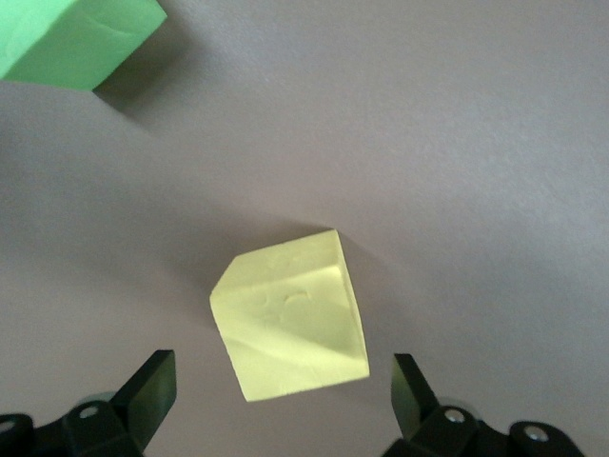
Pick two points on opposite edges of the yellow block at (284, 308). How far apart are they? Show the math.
True size ≈ 7.7 cm
Edges: (268, 248), (306, 389)
Size in the image = √((306 - 268)² + (389 - 248)²) = 146 px
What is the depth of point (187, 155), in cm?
20.8
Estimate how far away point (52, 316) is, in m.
0.240
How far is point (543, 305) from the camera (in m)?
0.223
